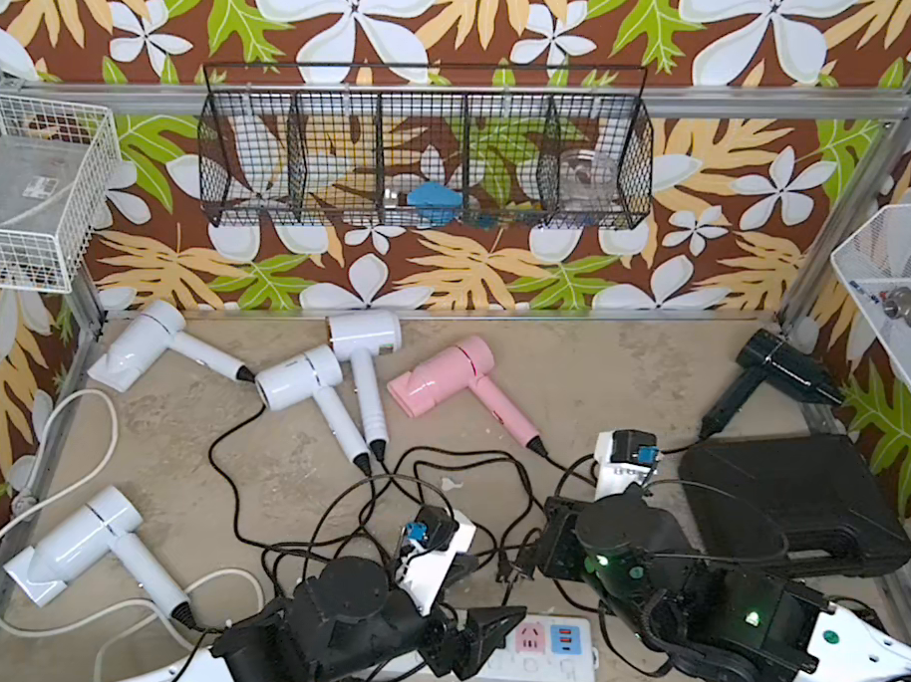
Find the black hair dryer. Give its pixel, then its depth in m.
(767, 354), 1.110 m
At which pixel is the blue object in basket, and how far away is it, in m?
(440, 203), 0.960 m
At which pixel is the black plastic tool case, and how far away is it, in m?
(788, 509), 0.931 m
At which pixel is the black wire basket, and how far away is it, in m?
(495, 147), 0.995 m
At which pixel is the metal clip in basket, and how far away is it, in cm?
(901, 302), 87.4 cm
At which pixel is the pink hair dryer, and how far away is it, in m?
(461, 367), 1.094 m
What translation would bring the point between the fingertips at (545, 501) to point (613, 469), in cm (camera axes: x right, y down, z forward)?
4.3, -4.3, -9.2
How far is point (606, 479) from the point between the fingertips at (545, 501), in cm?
11.0
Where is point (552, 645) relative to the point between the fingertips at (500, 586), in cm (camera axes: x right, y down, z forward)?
7.8, 10.4, 13.0
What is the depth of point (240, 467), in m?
1.046
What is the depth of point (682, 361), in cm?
117.5
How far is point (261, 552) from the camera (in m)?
0.955
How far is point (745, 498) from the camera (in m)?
0.963
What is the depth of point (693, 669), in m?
0.535
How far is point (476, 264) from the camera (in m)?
1.189
